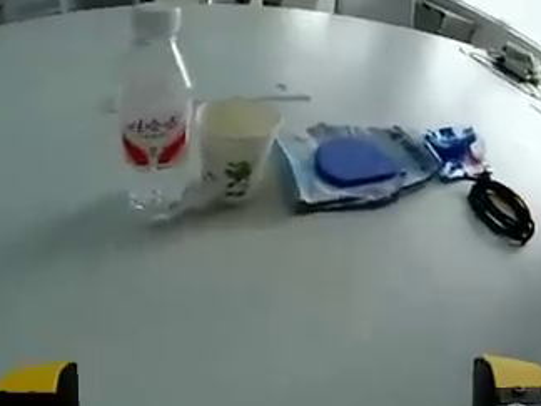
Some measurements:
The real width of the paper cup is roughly 5.6 cm.
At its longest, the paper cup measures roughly 9.4 cm.
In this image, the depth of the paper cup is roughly 29.6 cm.
